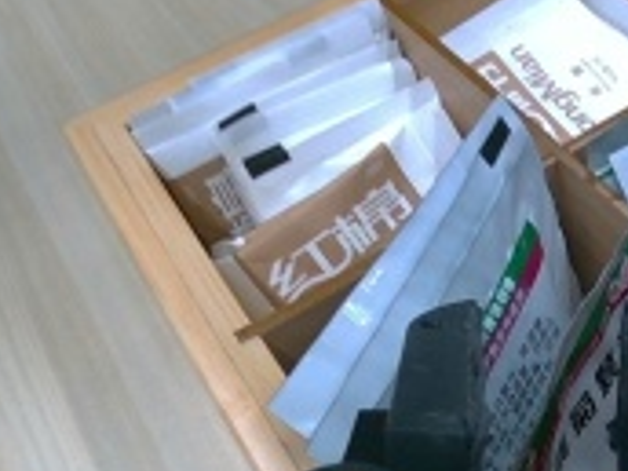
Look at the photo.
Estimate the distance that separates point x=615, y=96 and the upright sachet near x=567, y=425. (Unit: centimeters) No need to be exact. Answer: about 10 centimeters
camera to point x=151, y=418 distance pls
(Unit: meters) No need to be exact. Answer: about 0.23 meters
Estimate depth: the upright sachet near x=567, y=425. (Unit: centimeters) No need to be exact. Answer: about 12 centimeters
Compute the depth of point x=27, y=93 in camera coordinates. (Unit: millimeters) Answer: about 343 millimeters
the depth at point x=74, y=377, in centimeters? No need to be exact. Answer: about 25 centimeters
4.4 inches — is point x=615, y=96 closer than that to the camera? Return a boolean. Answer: false
